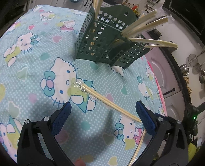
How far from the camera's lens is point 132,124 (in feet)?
0.570

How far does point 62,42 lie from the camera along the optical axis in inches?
6.92

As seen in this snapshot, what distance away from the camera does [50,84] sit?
120 mm

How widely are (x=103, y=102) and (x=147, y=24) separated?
0.172 metres

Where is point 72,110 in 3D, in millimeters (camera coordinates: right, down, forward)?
(-52, 51, 123)

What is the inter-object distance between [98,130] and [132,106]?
0.395 feet

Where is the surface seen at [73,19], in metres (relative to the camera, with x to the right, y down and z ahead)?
(-0.129, -0.279, 0.259)

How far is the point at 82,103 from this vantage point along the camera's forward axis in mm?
138

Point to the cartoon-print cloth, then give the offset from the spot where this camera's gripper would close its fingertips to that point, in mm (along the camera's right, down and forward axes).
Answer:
(38, 66), offset (-128, -65, -12)

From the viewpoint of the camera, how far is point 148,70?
372 millimetres

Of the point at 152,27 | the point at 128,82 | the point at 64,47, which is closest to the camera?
the point at 152,27

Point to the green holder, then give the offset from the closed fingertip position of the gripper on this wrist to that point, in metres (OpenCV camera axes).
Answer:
(102,42), offset (0.001, -0.115, 0.018)

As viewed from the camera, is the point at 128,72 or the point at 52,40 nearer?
the point at 52,40

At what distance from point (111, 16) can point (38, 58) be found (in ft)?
0.647

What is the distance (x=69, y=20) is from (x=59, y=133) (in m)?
0.392

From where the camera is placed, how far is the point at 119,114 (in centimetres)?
16.9

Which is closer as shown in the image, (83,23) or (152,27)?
(152,27)

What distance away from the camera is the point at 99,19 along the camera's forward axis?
0.492ft

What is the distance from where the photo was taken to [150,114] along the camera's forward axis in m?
0.074
